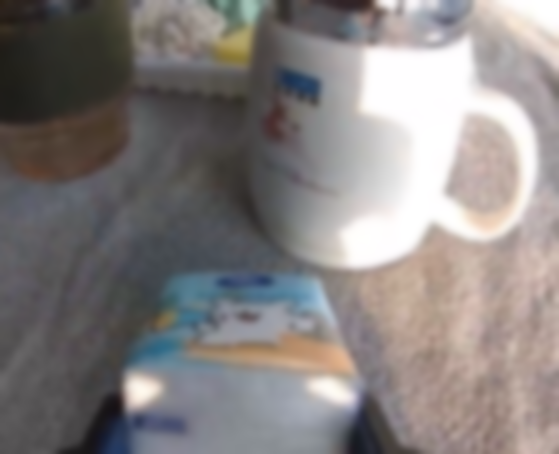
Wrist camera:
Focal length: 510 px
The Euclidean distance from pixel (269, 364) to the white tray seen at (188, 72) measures 24.3 cm.
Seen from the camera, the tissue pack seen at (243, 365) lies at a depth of 9.8 cm.
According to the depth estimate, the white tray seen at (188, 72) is 30.2 cm from the camera.
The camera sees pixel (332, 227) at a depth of 19.8 cm.
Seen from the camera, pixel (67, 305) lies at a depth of 19.2 cm.
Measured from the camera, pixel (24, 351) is 17.4 cm away.
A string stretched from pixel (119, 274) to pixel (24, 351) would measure 5.2 cm.
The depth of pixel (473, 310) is 19.8 cm.
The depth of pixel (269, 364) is 9.9 cm.
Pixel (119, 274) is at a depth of 20.6 cm.
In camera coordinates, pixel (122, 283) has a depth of 20.2 cm.
